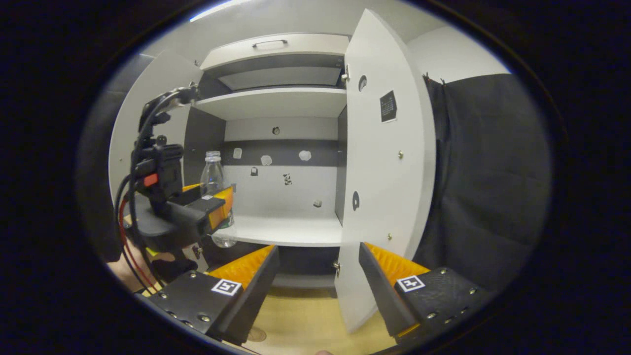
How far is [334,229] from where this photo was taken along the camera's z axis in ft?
1.51

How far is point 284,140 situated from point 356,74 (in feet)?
1.33

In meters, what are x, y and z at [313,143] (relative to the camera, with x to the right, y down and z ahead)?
(-0.010, -0.169, 0.598)

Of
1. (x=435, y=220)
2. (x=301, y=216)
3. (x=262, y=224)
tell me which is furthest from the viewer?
(x=435, y=220)

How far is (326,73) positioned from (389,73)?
1.464 feet

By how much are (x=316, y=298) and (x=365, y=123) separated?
700 mm

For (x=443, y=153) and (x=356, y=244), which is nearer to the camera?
(x=356, y=244)

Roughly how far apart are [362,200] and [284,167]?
412 mm

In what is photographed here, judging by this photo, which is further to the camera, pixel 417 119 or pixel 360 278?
pixel 360 278

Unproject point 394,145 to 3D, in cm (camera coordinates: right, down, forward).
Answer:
(8.8, -4.5, 15.7)

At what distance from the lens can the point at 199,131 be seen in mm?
394

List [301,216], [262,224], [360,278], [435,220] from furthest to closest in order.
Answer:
[435,220]
[301,216]
[262,224]
[360,278]

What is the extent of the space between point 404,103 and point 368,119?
103 mm

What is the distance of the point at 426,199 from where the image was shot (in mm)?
115

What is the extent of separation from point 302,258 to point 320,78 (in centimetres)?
84.0

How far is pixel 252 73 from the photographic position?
0.42 m

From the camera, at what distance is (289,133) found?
58.8 cm

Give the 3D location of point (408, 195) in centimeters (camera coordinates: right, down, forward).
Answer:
(8.9, 1.6, 13.2)

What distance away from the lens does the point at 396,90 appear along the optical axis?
131 millimetres

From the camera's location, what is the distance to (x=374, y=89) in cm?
18.7

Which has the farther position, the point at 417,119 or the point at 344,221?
the point at 344,221

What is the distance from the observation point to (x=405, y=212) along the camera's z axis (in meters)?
0.14

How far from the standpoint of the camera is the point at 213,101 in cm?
33.5
